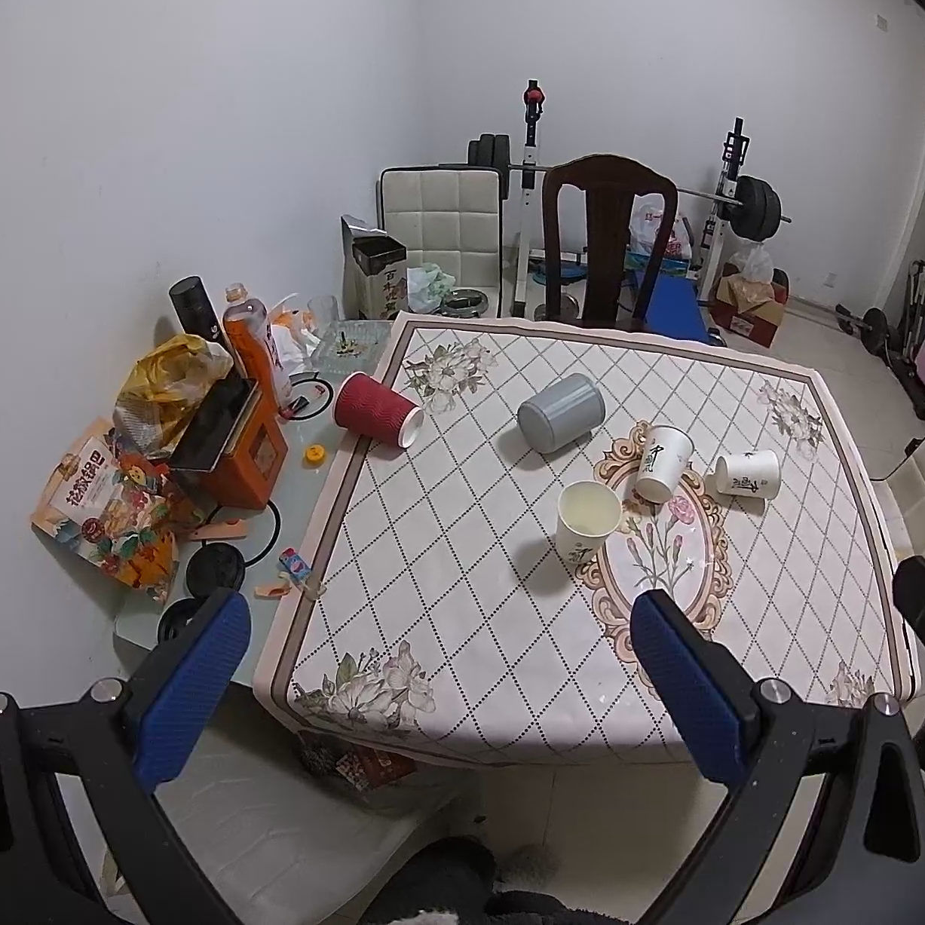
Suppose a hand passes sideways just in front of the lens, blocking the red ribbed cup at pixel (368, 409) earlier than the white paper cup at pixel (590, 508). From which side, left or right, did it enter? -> Left
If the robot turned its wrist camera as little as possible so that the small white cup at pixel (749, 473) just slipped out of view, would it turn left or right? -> Left
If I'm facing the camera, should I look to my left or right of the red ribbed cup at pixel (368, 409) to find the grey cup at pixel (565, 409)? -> Left
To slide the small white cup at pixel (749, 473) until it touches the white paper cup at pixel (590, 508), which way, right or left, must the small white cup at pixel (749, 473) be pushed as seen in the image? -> Left
